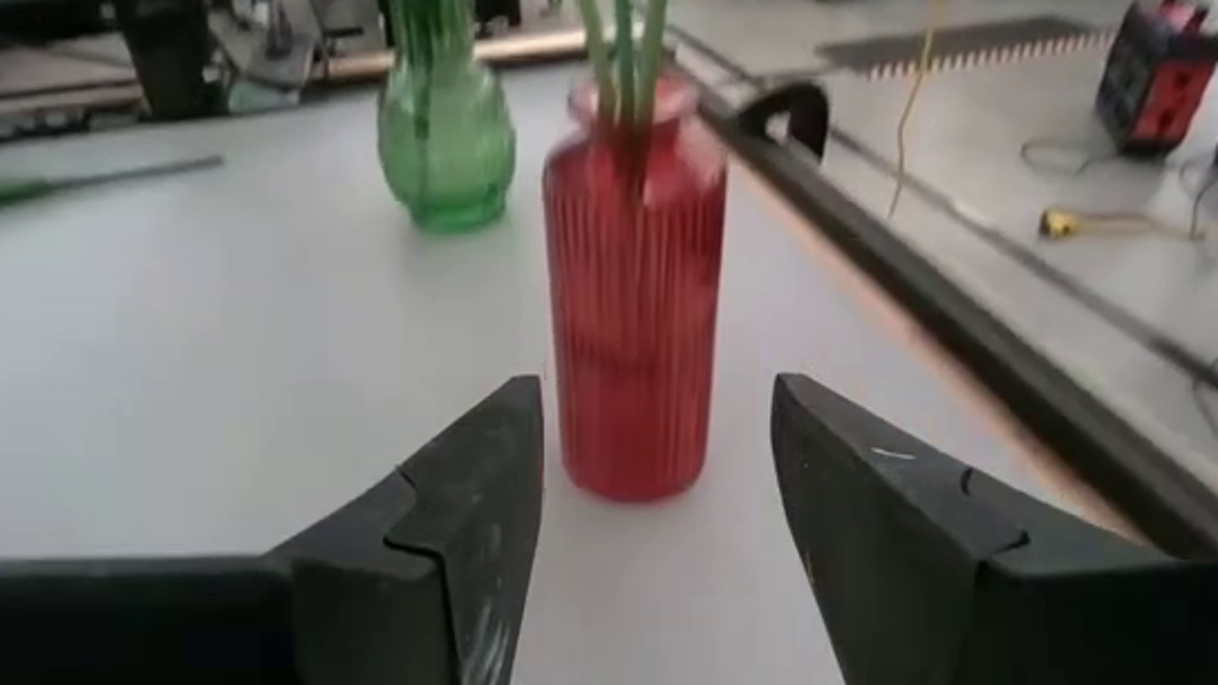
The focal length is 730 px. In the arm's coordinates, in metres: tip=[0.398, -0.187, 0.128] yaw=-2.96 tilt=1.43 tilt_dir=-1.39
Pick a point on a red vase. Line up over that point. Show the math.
Red vase: at (630, 316)
Spot straight below the gripper: below the picture
Offset right in the picture ≈ 0.001 m
Offset up in the picture ≈ 0.087 m
Picture right, in the arm's axes = (cos(yaw), sin(yaw)) = (cos(-2.96), sin(-2.96)) = (-0.984, -0.181)
Picture up, in the arm's axes = (-sin(yaw), cos(yaw)) = (0.181, -0.984)
Move = offset right · picture right + offset up · picture up = 0.001 · (-0.984, -0.181) + 0.087 · (0.181, -0.984) = (0.015, -0.086) m
Goal = tip + move = (0.398, -0.187) + (0.015, -0.086) = (0.413, -0.273) m
Distance to move = √(0.015² + (-0.086)²) = 0.087 m
Already lined up (within 0.02 m)? 0.087 ≥ 0.02, so no
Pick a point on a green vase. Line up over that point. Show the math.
Green vase: at (442, 113)
Spot straight below the gripper: below the picture
Offset right in the picture ≈ -0.085 m
Offset up in the picture ≈ 0.279 m
Picture right, in the arm's axes = (cos(yaw), sin(yaw)) = (cos(-2.96), sin(-2.96)) = (-0.984, -0.181)
Picture up, in the arm's axes = (-sin(yaw), cos(yaw)) = (0.181, -0.984)
Move = offset right · picture right + offset up · picture up = -0.085 · (-0.984, -0.181) + 0.279 · (0.181, -0.984) = (0.134, -0.259) m
Goal = tip + move = (0.398, -0.187) + (0.134, -0.259) = (0.532, -0.446) m
Distance to move = √(0.134² + (-0.259)²) = 0.292 m
Already lined up (within 0.02 m)? 0.292 ≥ 0.02, so no
